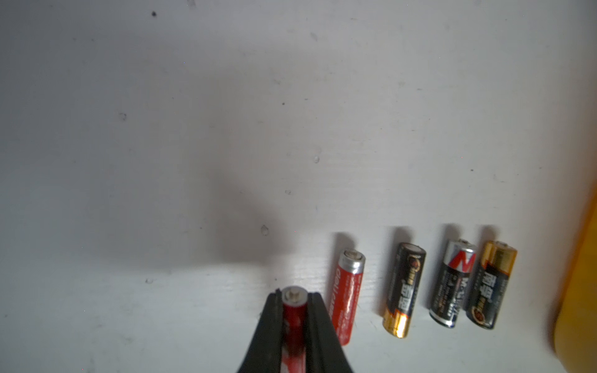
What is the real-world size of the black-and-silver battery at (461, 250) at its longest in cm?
5.0 centimeters
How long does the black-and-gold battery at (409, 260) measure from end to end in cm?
5.1 centimeters
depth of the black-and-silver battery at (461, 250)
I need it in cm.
11.8 centimeters
